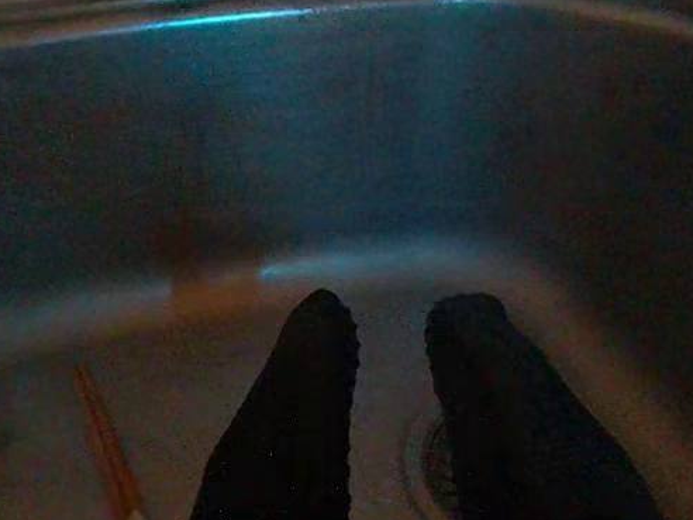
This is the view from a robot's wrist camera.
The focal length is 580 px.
| camera range to the spot at pixel x=478, y=58 | 304 millimetres |
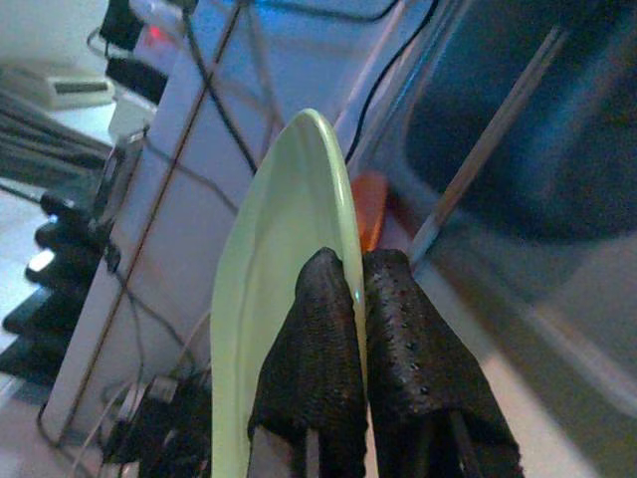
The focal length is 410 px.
| camera range to the spot at pixel x=170, y=365 | 629 millimetres |
